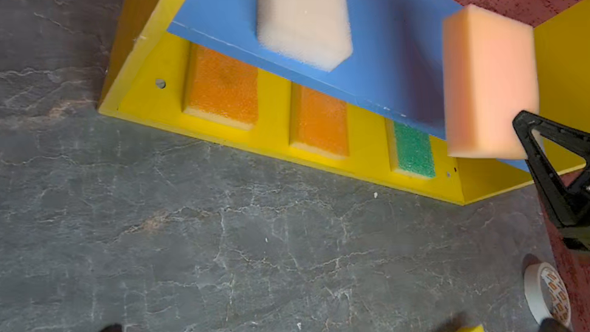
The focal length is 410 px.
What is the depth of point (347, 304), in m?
0.43
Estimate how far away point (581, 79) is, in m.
0.53
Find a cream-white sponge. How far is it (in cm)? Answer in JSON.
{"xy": [305, 28], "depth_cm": 29.3}
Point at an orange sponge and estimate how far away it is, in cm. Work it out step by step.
Position in the image: (220, 78)
Endpoints: (186, 77), (257, 96)
Size in the image = √((257 − 186)² + (96 − 77)²) = 73 px
Real size ≈ 7.0 cm
Distance = focal length × real size / size in the image = 410 × 7.0 / 73 = 39.3 cm
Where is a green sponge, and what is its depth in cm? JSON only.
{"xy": [410, 147], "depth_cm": 55.1}
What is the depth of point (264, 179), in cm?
42.5
